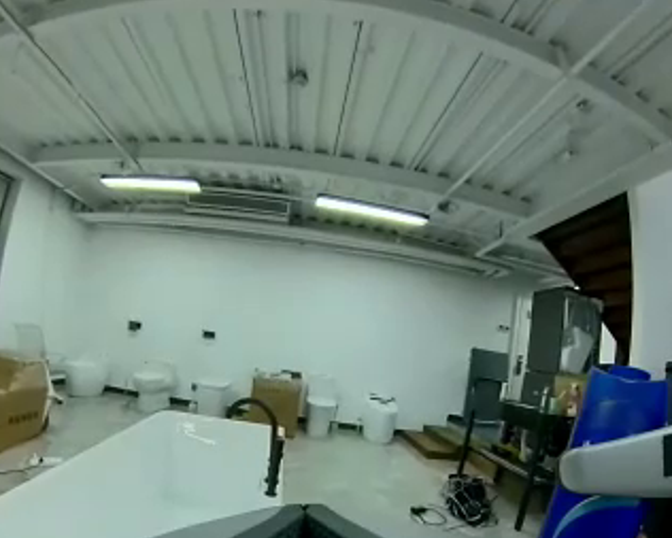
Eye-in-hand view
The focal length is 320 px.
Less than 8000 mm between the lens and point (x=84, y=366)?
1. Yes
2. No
1. Yes
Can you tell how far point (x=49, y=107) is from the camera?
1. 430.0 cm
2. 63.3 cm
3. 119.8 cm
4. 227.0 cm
4. 227.0 cm
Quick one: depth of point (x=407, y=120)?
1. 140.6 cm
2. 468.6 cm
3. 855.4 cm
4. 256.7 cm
4. 256.7 cm
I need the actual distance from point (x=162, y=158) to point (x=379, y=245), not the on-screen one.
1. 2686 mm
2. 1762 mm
1. 2686 mm
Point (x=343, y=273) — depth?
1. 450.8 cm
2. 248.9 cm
1. 450.8 cm
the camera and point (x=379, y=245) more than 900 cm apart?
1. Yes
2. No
2. No
